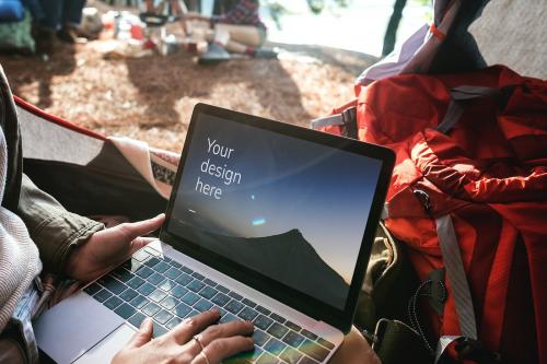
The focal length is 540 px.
The real-world distance between the backpack strap at (456,277) and the laptop screen at (275,204) is approximately 10.2 in.
The screen bezel at (260,279) is approximately 12.1 in in width.
Measured across, the backpack strap at (456,277) comes to 0.8 in.
The estimated length of the laptop keyboard at (194,298) is 11.6 in.
